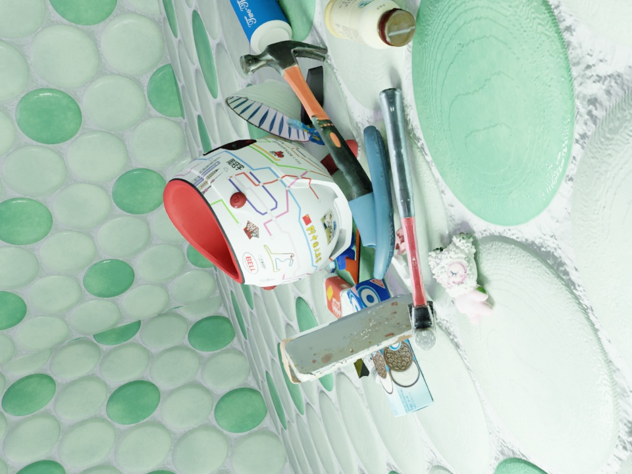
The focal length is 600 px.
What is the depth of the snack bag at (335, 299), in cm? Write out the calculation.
Endpoints: (341, 277), (331, 313)
Real size ≈ 7.5 cm
Size in the image = √((341 − 331)² + (313 − 277)²) = 37 px
Distance = focal length × real size ÷ size in the image = 600 × 7.5 ÷ 37 = 121.6 cm
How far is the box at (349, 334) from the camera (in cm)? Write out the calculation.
Endpoints: (283, 365), (416, 313)
Real size ≈ 21.0 cm
Size in the image = √((416 − 283)² + (365 − 313)²) = 143 px
Distance = focal length × real size ÷ size in the image = 600 × 21.0 ÷ 143 = 88.1 cm
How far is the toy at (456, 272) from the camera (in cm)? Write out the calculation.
Endpoints: (453, 236), (476, 323)
Real size ≈ 10.9 cm
Size in the image = √((476 − 453)² + (323 − 236)²) = 90 px
Distance = focal length × real size ÷ size in the image = 600 × 10.9 ÷ 90 = 72.7 cm
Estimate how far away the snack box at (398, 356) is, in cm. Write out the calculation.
Endpoints: (358, 283), (411, 413)
Real size ≈ 23.3 cm
Size in the image = √((411 − 358)² + (413 − 283)²) = 140 px
Distance = focal length × real size ÷ size in the image = 600 × 23.3 ÷ 140 = 99.9 cm
